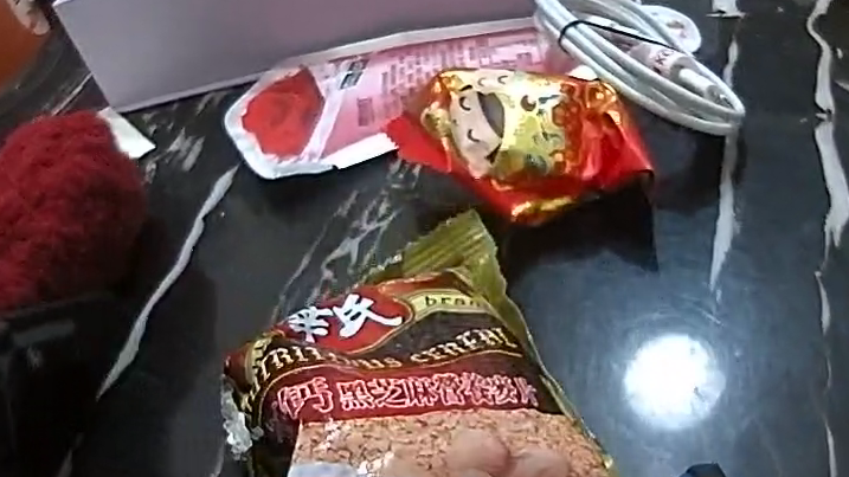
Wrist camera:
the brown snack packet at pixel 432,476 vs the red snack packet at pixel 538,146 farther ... red snack packet
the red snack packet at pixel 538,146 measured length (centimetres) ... 6.4
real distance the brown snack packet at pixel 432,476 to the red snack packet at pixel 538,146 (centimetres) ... 9.5
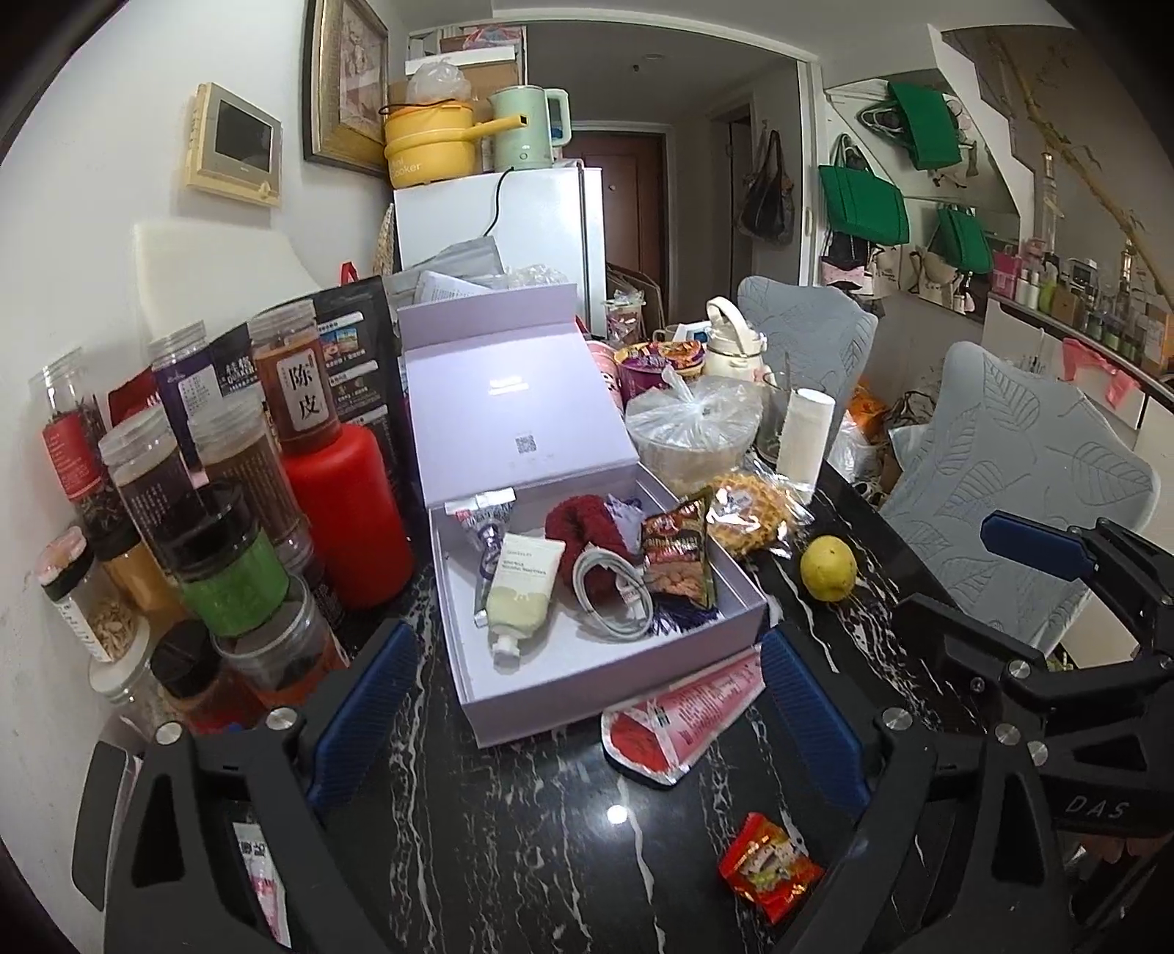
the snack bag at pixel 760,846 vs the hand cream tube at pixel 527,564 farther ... hand cream tube
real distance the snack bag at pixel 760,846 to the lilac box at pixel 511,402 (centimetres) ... 45.7
